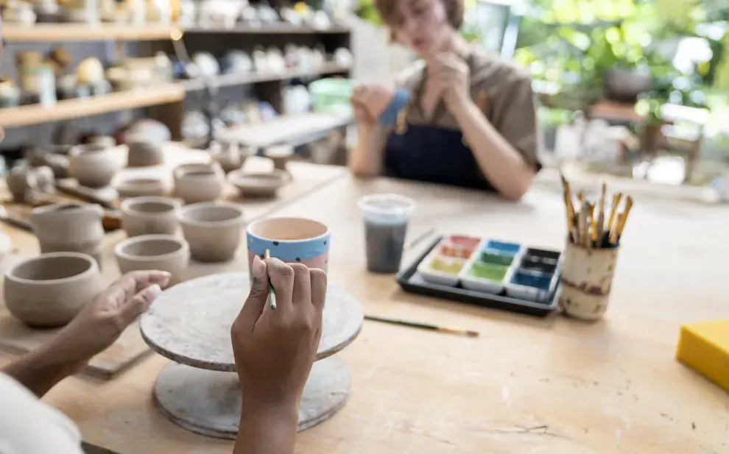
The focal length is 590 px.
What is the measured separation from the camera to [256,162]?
2240mm

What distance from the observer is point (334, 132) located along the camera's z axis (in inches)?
200

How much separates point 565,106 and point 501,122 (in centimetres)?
319

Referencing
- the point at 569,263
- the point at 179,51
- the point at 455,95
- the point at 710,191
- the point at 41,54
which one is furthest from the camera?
the point at 179,51

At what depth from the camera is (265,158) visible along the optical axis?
2.28 meters

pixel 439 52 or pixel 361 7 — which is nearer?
pixel 439 52

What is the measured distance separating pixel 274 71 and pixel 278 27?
0.32 metres

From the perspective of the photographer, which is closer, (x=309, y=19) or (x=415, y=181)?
(x=415, y=181)

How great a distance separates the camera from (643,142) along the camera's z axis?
4848 mm

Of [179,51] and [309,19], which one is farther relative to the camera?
[309,19]

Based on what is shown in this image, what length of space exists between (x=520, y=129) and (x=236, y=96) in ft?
10.3

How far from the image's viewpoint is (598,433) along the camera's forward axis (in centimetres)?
80

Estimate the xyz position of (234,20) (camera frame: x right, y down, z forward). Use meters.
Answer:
(-0.85, -1.35, 3.88)

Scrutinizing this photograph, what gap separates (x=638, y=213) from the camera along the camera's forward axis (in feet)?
5.86

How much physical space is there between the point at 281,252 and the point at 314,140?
3.85 m

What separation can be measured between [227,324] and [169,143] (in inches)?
73.4

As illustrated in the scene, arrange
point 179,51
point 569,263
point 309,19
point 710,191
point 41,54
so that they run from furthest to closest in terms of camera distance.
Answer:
1. point 309,19
2. point 179,51
3. point 41,54
4. point 710,191
5. point 569,263

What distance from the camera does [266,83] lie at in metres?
4.76

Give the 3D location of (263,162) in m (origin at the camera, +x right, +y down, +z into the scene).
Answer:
(-0.39, -0.25, 2.26)

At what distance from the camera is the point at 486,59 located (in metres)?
2.18

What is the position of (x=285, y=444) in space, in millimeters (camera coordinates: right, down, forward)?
(-91, 251, 682)

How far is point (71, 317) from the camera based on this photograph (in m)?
1.00

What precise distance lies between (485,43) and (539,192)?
3810 mm
